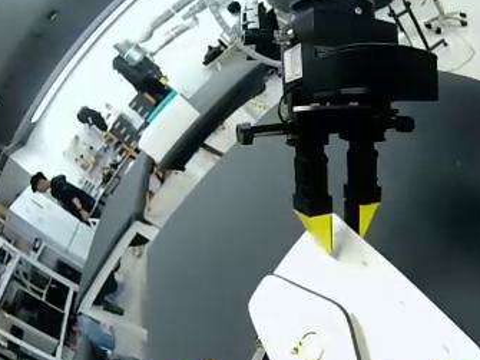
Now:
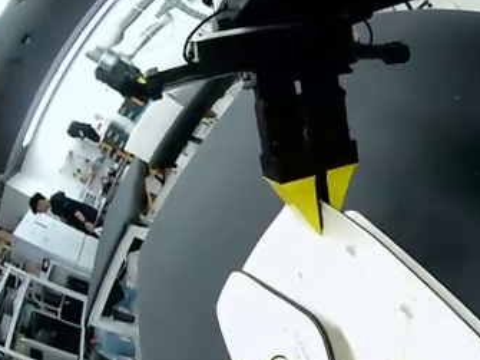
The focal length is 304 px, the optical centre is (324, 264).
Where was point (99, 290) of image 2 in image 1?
[95, 278]
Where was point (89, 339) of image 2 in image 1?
[71, 325]
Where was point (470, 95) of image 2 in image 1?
[468, 162]
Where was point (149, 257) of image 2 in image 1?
[159, 255]
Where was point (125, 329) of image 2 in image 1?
[114, 320]
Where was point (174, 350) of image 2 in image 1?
[186, 342]
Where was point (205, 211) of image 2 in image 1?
[226, 222]
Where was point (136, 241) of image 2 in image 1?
[139, 237]
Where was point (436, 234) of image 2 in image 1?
[427, 269]
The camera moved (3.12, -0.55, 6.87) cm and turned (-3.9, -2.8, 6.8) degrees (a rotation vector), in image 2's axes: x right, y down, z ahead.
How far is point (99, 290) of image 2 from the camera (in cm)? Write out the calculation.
Same point in image 1: (95, 278)
Lens distortion: too large to triangulate
Depth ≈ 124.0 cm
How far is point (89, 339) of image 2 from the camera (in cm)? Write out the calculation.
Same point in image 1: (71, 325)
Lens distortion: too large to triangulate
Depth ≈ 292.0 cm
